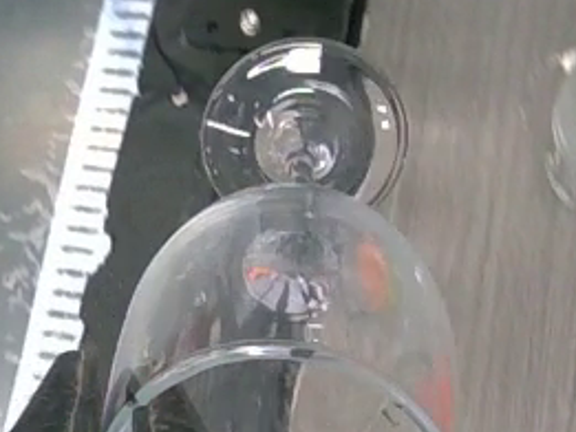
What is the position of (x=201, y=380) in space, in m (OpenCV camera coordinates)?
(-0.012, 0.023, 0.133)

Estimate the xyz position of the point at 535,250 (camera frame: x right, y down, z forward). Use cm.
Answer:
(11.2, 1.7, 46.6)

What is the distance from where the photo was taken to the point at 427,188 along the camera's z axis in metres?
0.477

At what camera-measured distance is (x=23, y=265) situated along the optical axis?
473 mm

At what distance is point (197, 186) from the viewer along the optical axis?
1.575 feet

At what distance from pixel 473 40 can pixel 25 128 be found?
0.233 meters

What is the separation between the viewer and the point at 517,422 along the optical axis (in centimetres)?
44.2

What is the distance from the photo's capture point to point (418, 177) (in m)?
0.480

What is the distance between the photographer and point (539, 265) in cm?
46.4

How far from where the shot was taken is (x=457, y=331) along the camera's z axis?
0.456 m

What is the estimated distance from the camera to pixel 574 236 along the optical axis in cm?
46.7

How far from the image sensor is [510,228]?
470 millimetres

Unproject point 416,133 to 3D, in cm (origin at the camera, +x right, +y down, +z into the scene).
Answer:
(6.0, -4.0, 48.6)
